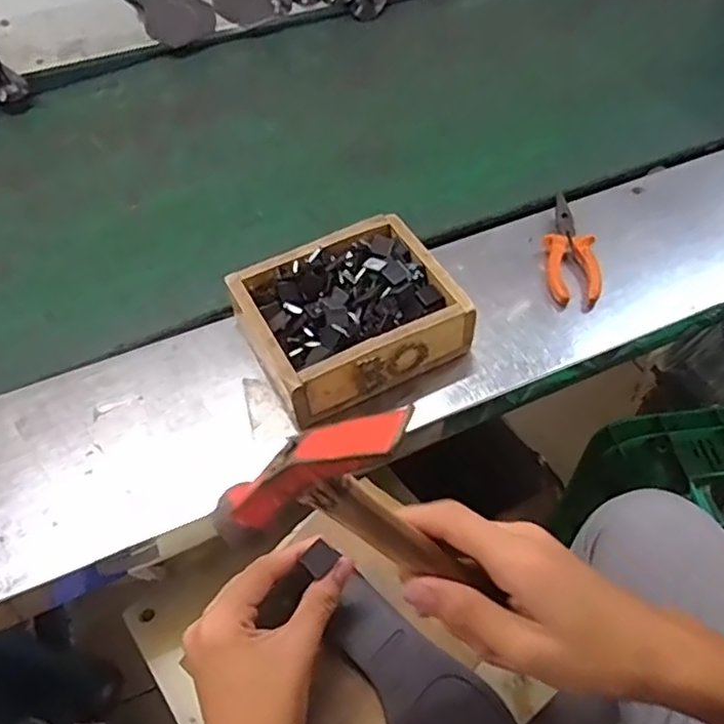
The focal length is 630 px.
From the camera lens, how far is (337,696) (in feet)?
1.271

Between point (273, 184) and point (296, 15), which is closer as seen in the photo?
point (273, 184)

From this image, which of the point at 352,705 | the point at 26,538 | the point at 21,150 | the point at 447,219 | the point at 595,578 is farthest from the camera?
the point at 21,150

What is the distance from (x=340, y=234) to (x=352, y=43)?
0.543m

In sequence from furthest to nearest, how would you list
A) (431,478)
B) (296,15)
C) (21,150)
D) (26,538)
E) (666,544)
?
(431,478)
(296,15)
(21,150)
(666,544)
(26,538)

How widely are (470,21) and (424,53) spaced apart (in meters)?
0.180

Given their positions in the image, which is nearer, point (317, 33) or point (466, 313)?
point (466, 313)

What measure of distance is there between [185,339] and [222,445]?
13.1 cm

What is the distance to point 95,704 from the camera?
104.3 cm

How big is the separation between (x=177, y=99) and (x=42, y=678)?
0.890 meters

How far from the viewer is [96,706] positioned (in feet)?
3.424

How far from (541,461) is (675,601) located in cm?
51.7

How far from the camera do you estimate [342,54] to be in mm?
978

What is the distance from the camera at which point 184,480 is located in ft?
1.714

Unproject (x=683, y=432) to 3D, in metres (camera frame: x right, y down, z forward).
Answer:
(0.408, 0.089, 0.790)

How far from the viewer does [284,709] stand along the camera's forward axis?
1.099ft

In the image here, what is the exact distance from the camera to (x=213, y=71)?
94.5cm

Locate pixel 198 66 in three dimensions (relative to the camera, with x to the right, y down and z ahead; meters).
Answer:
(-0.244, -0.441, 0.959)

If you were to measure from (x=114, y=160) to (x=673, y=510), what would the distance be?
75.9 centimetres

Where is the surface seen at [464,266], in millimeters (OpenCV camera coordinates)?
(107, -100, 658)

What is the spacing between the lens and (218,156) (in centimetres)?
80.5

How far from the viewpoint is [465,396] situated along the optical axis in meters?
0.571
